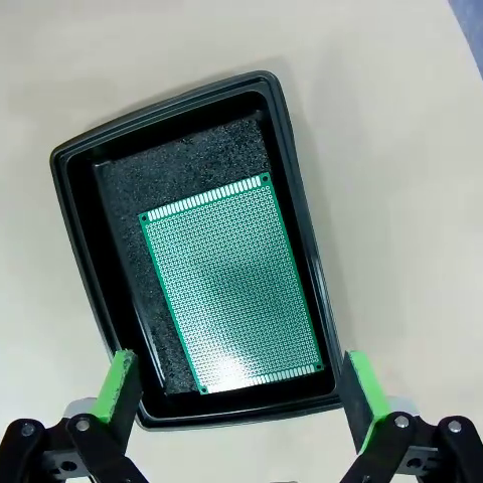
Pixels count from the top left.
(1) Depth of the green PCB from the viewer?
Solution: 209 millimeters
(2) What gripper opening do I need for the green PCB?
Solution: 80 millimeters
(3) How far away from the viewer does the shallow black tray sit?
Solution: 204 millimeters
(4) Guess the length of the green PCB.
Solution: 122 millimeters
